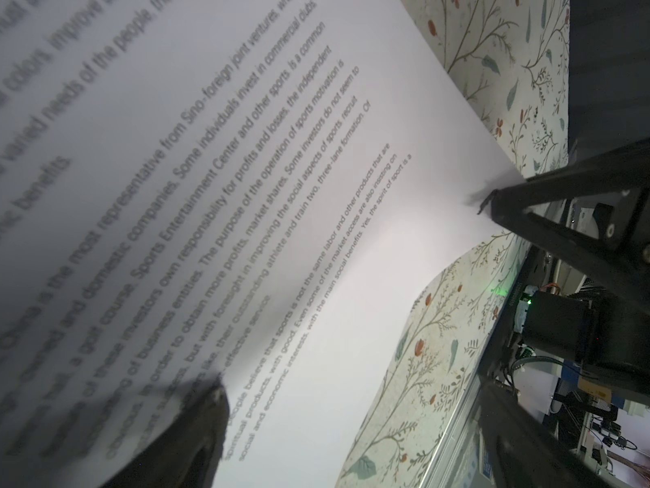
gripper move toward the printed page at (229, 168): left: 3.8 centimeters, then up: 6.9 centimeters, then forward: 2.6 centimeters
